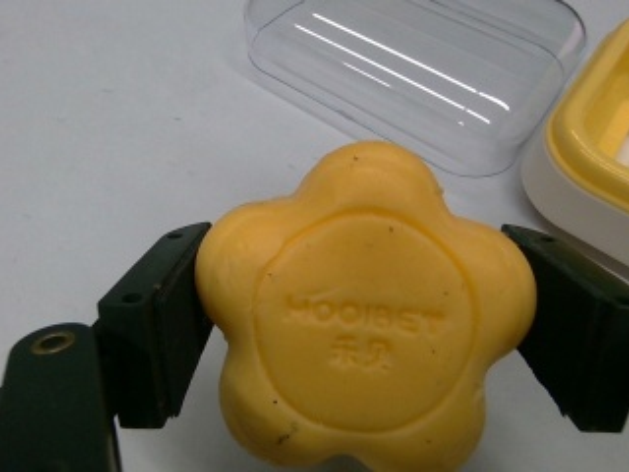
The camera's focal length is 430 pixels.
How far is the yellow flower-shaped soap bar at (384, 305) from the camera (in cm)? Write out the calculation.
Actual span ≈ 5.5 cm
Edges: (201, 297), (531, 313)
Span in pixels = sqrt((531 - 201)^2 + (313 - 297)^2) = 330 px
Depth = focal length * actual span / span in pixels = 430 * 5.5 / 330 = 7.2 cm
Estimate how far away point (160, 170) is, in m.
0.16
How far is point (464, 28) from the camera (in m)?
0.21
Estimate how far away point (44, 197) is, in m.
0.15
